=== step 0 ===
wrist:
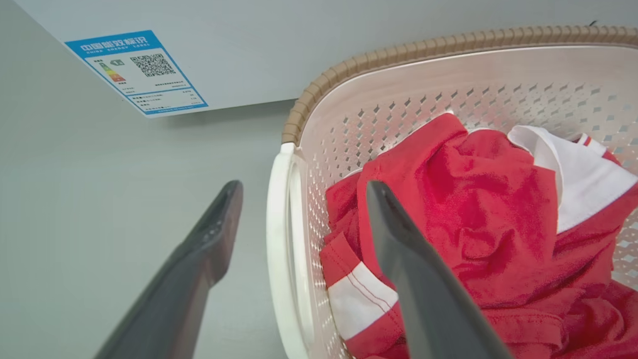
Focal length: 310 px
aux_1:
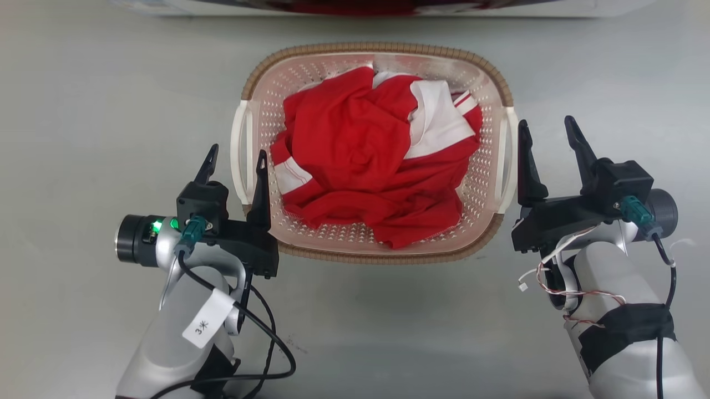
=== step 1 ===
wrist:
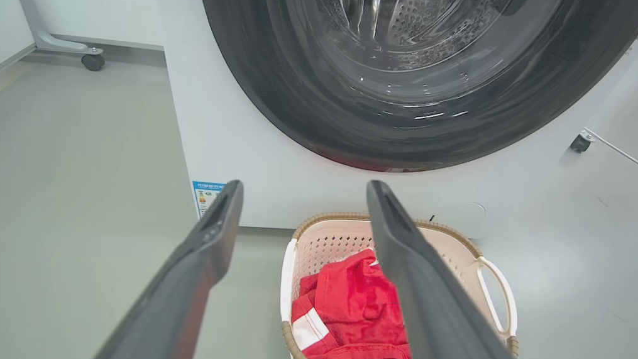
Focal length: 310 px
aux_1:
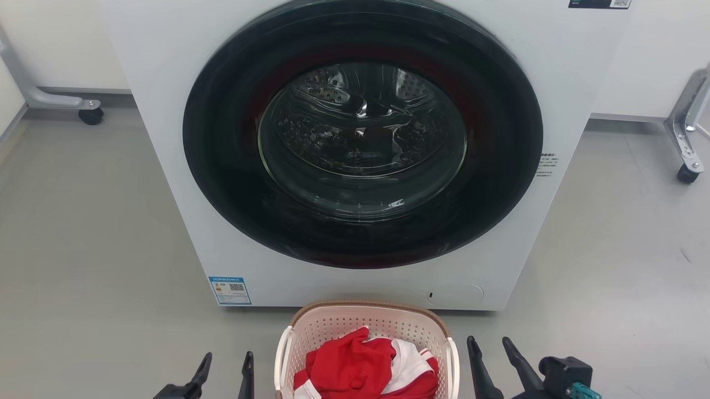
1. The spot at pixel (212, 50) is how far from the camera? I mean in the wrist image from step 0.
Approx. 23.7 cm
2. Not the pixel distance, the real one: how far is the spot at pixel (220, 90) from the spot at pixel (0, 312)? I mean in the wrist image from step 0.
Approx. 36.3 cm
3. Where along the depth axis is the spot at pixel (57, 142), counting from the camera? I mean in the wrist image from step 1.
Approx. 74.4 cm
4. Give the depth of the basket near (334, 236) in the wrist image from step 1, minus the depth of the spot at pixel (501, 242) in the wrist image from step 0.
31.0 cm
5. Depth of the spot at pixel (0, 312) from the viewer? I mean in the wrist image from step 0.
Approx. 31.2 cm
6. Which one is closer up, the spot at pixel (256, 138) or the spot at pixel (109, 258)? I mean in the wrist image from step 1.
The spot at pixel (256, 138)
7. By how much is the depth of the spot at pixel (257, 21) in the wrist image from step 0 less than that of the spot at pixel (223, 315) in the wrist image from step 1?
29.5 cm
